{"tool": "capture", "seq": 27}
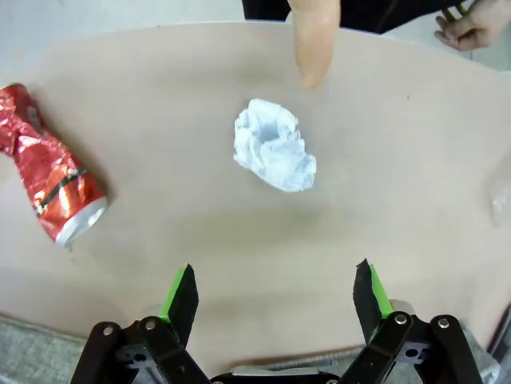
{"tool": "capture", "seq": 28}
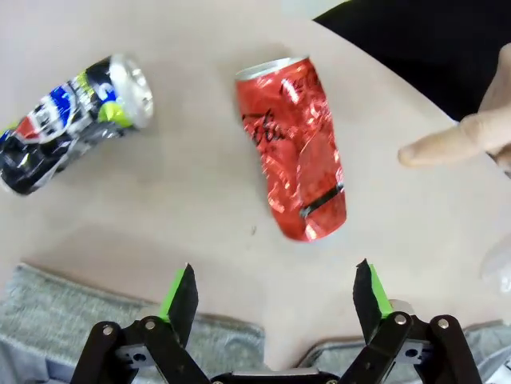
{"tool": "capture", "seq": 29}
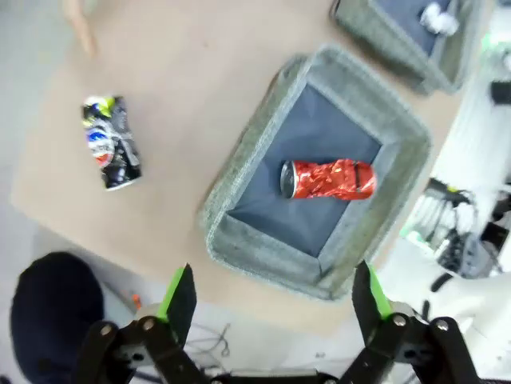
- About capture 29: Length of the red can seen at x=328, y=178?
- Approximately 132 mm.
